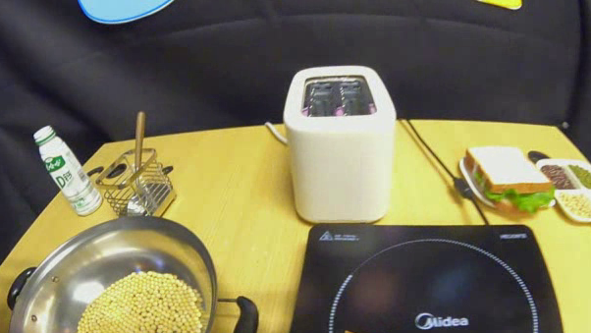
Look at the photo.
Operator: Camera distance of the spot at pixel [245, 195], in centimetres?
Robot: I'd say 49.4 centimetres.
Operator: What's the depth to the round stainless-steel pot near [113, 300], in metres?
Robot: 0.311 metres from the camera.
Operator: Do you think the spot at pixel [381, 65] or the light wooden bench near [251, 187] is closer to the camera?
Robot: The light wooden bench near [251, 187] is the nearer one.
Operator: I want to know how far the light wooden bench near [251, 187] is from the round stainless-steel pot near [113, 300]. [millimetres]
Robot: Somewhere around 292 millimetres.
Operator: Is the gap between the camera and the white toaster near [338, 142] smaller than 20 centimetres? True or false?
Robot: false
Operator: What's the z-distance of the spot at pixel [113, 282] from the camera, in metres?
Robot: Close to 0.333 metres.
